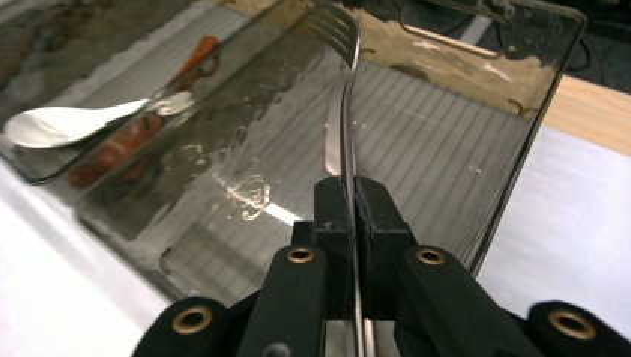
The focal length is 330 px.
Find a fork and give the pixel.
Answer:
[344, 111]

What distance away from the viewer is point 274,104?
0.235m

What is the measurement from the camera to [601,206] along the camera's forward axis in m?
0.207

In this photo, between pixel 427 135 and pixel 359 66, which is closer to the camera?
pixel 427 135

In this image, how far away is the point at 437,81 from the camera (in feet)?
0.909

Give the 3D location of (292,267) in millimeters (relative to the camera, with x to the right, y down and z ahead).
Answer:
(-5, 18, 67)

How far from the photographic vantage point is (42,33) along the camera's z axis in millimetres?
251

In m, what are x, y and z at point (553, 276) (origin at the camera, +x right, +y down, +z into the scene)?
(0.137, 0.057, 0.187)

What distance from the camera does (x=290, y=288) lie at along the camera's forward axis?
0.199ft

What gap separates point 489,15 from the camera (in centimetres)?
23.0

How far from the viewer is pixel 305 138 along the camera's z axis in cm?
25.1

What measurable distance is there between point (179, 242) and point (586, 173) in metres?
0.276

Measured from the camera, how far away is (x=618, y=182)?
0.215 meters

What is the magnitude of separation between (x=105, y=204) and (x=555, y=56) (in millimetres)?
291

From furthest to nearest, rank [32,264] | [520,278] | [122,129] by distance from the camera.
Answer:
[32,264] > [520,278] > [122,129]

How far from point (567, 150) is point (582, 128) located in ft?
0.097

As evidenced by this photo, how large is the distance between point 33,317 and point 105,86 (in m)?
0.200

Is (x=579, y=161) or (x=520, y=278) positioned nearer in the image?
(x=520, y=278)
